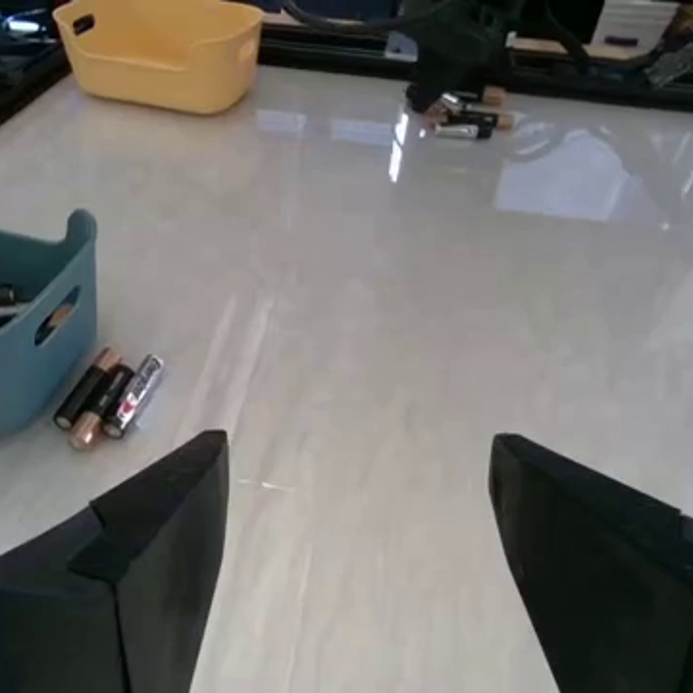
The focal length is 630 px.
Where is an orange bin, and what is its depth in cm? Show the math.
Pixel: (197, 47)
Edge pixels: (68, 56), (256, 56)
Span in pixels = 256 − 68 = 188 px
Physical span ≈ 14.3 cm
Distance from the camera = focal length × physical span / span in pixels = 630 × 14.3 / 188 = 47.9 cm
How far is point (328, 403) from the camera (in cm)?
27.4
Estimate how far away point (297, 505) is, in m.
0.236
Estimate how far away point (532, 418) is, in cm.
27.1
